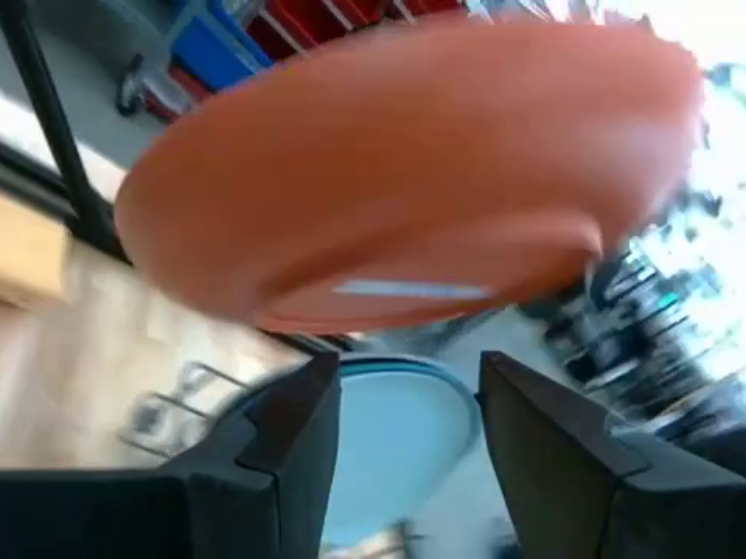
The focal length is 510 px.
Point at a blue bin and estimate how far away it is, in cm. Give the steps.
Location: (216, 48)
Edges: (192, 73), (243, 30)
Span in pixels = √((243 − 192)² + (73 − 30)²) = 67 px
True span ≈ 32.1 cm
Depth = focal length × true span / span in pixels = 510 × 32.1 / 67 = 244.3 cm
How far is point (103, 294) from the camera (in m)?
0.56
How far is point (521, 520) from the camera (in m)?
0.08
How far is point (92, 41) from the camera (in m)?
2.41
